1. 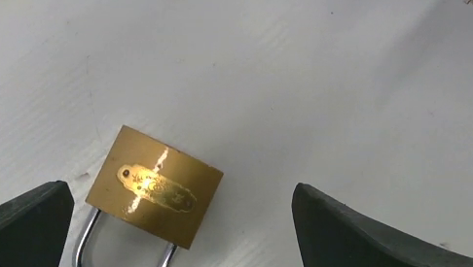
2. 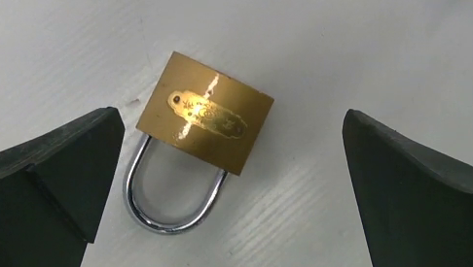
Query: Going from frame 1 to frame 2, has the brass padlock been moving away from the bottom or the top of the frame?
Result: The bottom.
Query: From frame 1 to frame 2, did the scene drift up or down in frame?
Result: Up.
